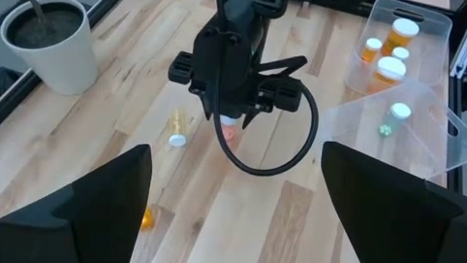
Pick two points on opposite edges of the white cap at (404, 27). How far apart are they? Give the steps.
Real span ≈ 4.8 cm
Edges: (392, 27), (419, 27)
Apparent span = 419 - 392 = 27 px
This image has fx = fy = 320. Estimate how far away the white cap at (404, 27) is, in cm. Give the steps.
Distance = focal length * real span / apparent span = 320 * 4.8 / 27 = 56.9 cm
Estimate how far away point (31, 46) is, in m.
0.508
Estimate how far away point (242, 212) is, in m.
0.466
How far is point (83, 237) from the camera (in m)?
0.062
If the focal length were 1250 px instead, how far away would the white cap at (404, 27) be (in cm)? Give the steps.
Distance = focal length * real span / apparent span = 1250 * 4.8 / 27 = 222.2 cm
